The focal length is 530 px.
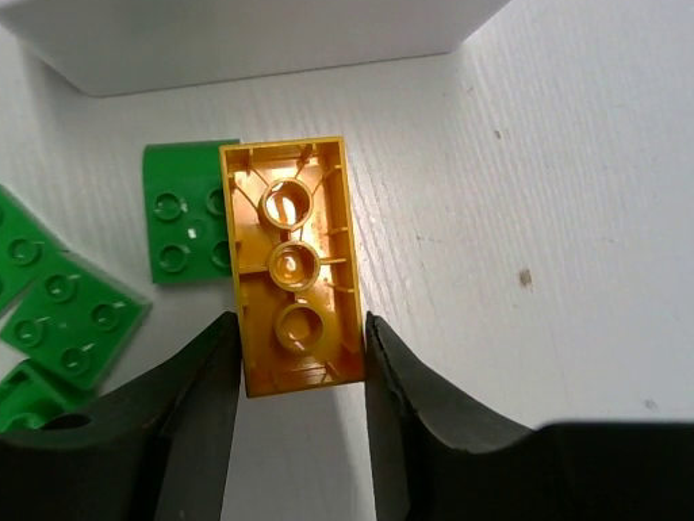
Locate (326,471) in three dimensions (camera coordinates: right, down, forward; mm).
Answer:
(-7, 77, 191)

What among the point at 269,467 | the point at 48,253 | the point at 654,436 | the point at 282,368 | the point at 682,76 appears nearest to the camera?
the point at 654,436

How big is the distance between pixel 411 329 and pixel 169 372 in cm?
11.4

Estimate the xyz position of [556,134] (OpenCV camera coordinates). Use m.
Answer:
(0.081, -0.049, 0.208)

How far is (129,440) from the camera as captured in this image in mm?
63

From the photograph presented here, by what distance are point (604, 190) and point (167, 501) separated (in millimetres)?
197

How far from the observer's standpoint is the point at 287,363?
13.5 centimetres

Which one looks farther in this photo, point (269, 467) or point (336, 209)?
point (269, 467)

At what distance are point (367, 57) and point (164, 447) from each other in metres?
0.15

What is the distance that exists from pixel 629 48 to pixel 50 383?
0.795 ft

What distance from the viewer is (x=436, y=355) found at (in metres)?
0.20

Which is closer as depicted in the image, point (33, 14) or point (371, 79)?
point (33, 14)

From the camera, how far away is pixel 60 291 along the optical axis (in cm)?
15.8

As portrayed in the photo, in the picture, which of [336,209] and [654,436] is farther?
[336,209]

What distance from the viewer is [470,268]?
20.1cm

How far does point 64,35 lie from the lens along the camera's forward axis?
4.90 inches

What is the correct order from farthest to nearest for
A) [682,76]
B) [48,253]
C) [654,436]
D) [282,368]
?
1. [682,76]
2. [48,253]
3. [282,368]
4. [654,436]

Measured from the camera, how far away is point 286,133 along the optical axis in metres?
0.19

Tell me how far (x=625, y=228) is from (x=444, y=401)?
0.527 ft

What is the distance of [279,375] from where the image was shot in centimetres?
13.4

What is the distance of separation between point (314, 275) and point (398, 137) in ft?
0.28

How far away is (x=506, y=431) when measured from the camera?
73 mm

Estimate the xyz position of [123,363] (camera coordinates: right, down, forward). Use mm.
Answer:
(-77, 35, 178)
